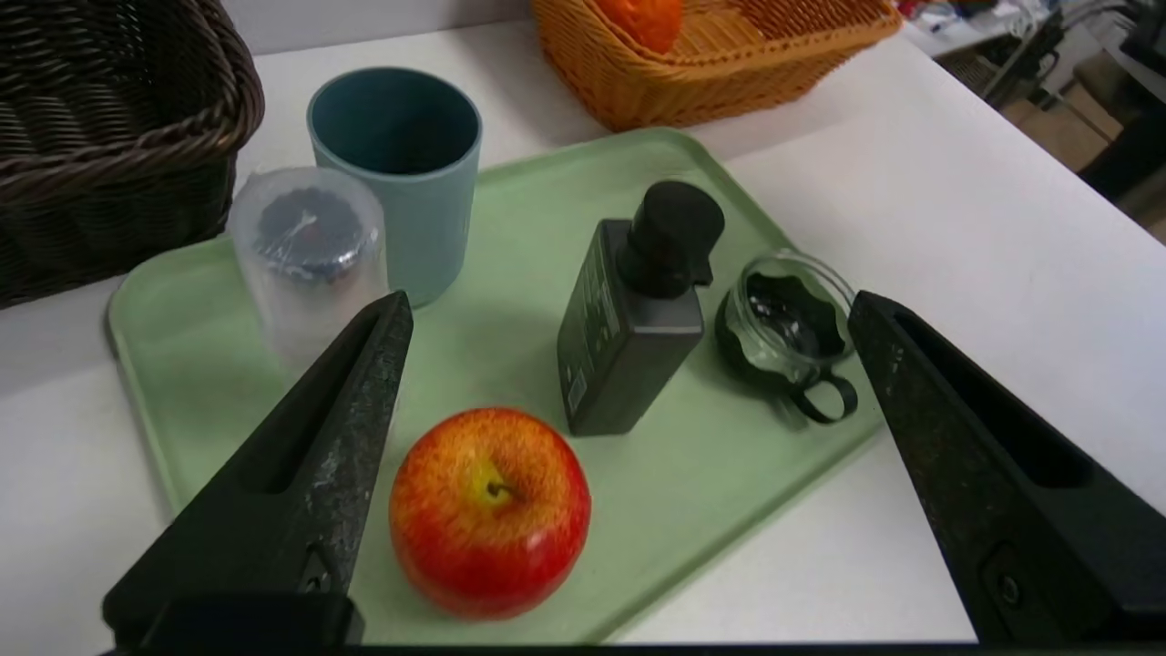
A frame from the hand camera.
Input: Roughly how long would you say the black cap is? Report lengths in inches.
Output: 1.8
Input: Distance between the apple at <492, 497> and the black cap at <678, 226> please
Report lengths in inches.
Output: 4.7
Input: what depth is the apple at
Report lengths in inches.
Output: 8.4
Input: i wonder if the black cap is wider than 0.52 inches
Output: Yes.
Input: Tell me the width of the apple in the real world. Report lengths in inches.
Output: 2.9
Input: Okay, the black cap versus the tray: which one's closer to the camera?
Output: black cap
